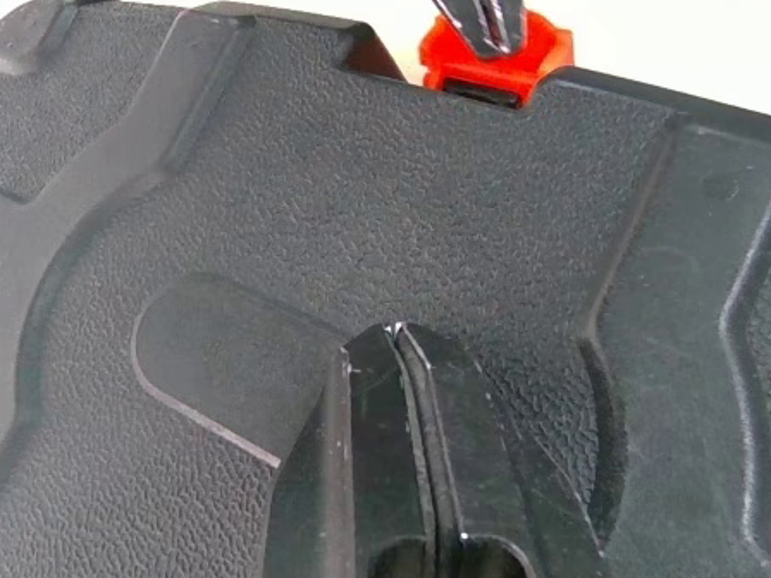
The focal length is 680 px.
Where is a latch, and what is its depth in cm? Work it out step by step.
Position in the image: (487, 62)
Endpoints: (424, 66), (573, 54)
Span in the image = sqrt((573 - 424)^2 + (66 - 54)^2) = 149 px
Real span: about 2.7 cm
Depth = focal length * real span / span in the image = 680 * 2.7 / 149 = 12.3 cm
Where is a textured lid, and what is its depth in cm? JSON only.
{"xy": [136, 243], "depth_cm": 13.6}
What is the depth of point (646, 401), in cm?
9.9
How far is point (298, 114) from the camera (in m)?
0.132
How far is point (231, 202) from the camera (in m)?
0.130
